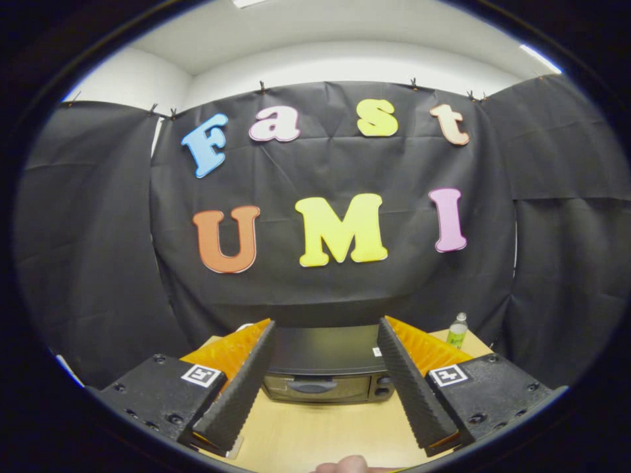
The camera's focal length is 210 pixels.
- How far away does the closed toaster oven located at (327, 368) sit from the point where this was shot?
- Approx. 0.388 m
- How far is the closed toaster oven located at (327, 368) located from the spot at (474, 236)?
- Approx. 0.908 m
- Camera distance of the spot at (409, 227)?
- Approx. 0.823 m
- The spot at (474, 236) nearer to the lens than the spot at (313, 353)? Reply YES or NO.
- NO
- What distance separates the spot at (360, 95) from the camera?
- Approx. 0.831 m
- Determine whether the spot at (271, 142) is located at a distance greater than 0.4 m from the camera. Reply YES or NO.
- YES
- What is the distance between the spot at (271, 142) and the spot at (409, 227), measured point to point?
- Approx. 0.747 m
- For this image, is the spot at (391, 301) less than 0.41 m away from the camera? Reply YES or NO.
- NO
